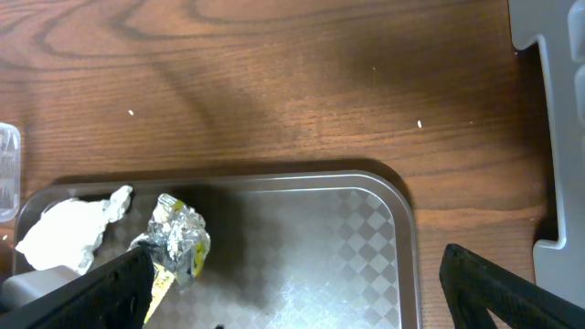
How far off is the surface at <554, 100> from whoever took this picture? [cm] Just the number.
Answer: 19.7
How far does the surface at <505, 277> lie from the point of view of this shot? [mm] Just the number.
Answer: 70
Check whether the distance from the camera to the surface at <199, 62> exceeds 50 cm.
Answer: No.
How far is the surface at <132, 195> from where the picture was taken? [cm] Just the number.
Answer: 31.0
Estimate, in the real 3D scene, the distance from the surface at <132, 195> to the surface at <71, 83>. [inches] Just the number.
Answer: 6.3
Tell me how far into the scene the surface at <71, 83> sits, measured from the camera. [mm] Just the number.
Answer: 344
